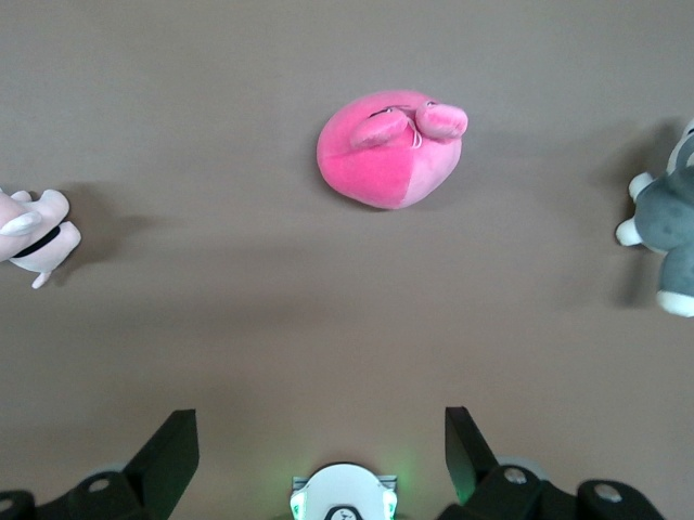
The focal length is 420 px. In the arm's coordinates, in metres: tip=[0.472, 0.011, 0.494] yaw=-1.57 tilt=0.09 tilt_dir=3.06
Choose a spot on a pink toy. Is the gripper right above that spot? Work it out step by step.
Pink toy: pixel (392, 145)
Going straight down, the gripper lands at: (341, 234)
Gap right in the picture: about 0.061 m
Gap up in the picture: about 0.124 m
Picture right, in the arm's axes = (cos(yaw), sin(yaw)) = (cos(-1.57), sin(-1.57)) = (0.001, -1.000)
Picture up, in the arm's axes = (-sin(yaw), cos(yaw)) = (1.000, 0.001)
Move = gap right * picture right + gap up * picture up = 0.061 * (0.001, -1.000) + 0.124 * (1.000, 0.001) = (0.124, -0.061) m
Target = tip + move = (0.472, 0.011) + (0.124, -0.061) = (0.596, -0.050) m
Distance to move = sqrt(0.124^2 + (-0.061)^2) = 0.138 m
Lined up (within 0.02 m)? 0.138 >= 0.02, so no
